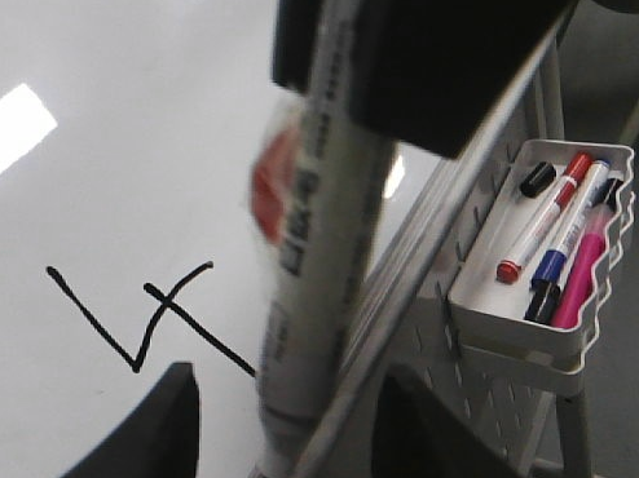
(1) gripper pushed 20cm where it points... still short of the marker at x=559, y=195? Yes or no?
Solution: yes
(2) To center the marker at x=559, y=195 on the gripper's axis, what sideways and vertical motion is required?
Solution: 22.0cm to the right / 8.2cm down
